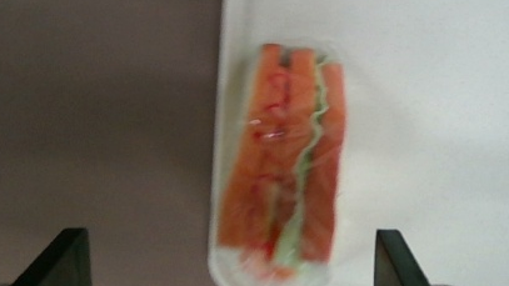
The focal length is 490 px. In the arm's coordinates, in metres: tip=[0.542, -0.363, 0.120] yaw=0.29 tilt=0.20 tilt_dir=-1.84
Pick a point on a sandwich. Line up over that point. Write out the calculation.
Sandwich: at (287, 167)
Spot straight below the gripper: (252, 178)
Offset right in the picture ≈ 0.013 m
Offset up in the picture ≈ 0.002 m
Picture right, in the arm's axes = (cos(yaw), sin(yaw)) = (cos(0.29), sin(0.29)) = (0.958, 0.286)
Picture up, in the arm's axes = (-sin(yaw), cos(yaw)) = (-0.286, 0.958)
Move = offset right × picture right + offset up × picture up = 0.013 × (0.958, 0.286) + 0.002 × (-0.286, 0.958) = (0.012, 0.006) m
Target = tip + move = (0.542, -0.363) + (0.012, 0.006) = (0.554, -0.357) m
Distance to move = √(0.012² + 0.006²) = 0.013 m
Lined up before the move (within 0.02 m)? 0.013 < 0.02, so yes
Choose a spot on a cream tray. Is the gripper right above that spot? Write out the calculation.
Cream tray: at (493, 88)
Spot straight below the gripper: (252, 178)
Offset right in the picture ≈ 0.118 m
Offset up in the picture ≈ 0.014 m
Picture right, in the arm's axes = (cos(yaw), sin(yaw)) = (cos(0.29), sin(0.29)) = (0.958, 0.286)
Picture up, in the arm's axes = (-sin(yaw), cos(yaw)) = (-0.286, 0.958)
Move = offset right × picture right + offset up × picture up = 0.118 × (0.958, 0.286) + 0.014 × (-0.286, 0.958) = (0.109, 0.047) m
Target = tip + move = (0.542, -0.363) + (0.109, 0.047) = (0.651, -0.316) m
Distance to move = √(0.109² + 0.047²) = 0.119 m
Lined up (within 0.02 m)? 0.119 ≥ 0.02, so no
